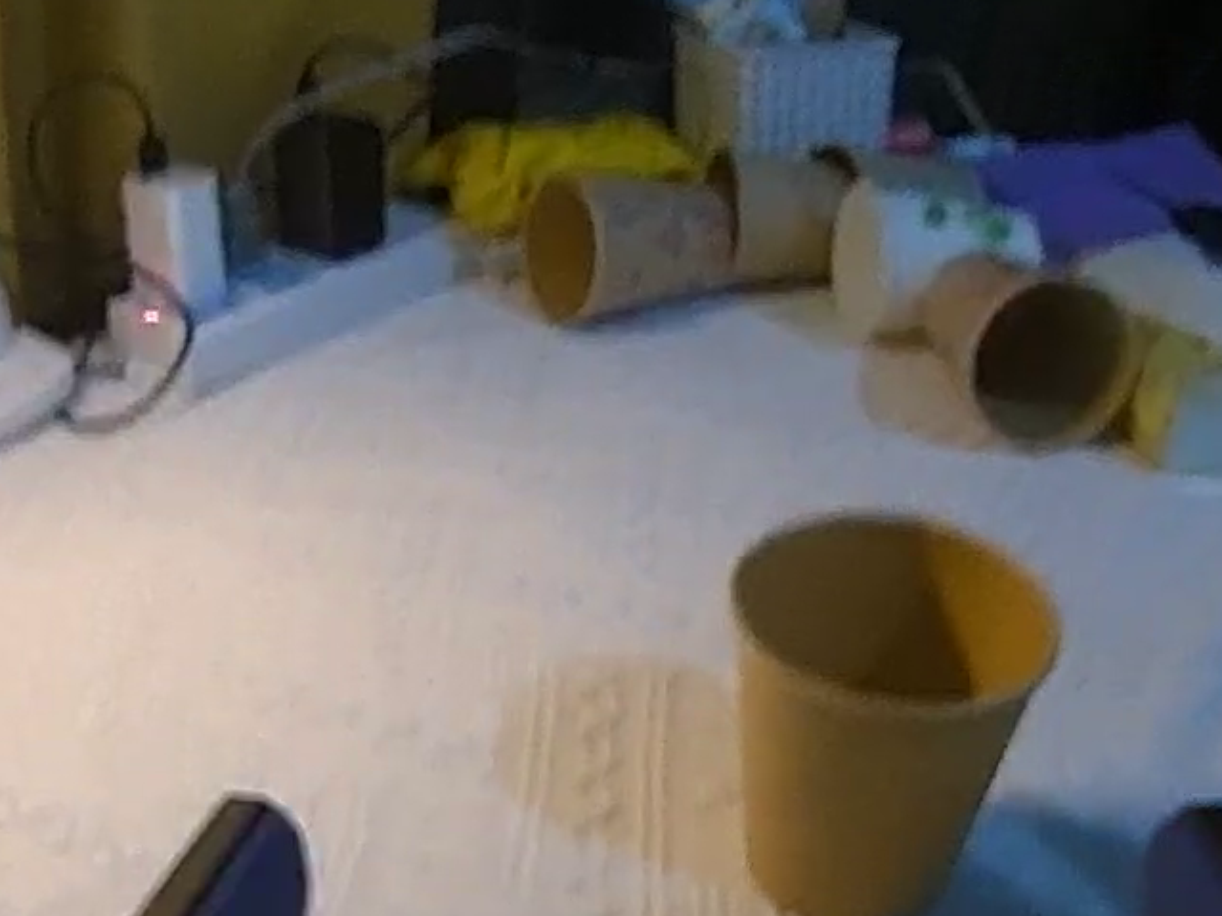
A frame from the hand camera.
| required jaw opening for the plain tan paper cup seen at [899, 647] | 56mm |
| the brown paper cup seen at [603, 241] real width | 61mm |
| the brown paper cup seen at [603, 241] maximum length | 98mm |
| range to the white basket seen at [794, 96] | 581mm |
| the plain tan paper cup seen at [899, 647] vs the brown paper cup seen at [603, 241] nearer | The plain tan paper cup |
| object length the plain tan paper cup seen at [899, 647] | 91mm |
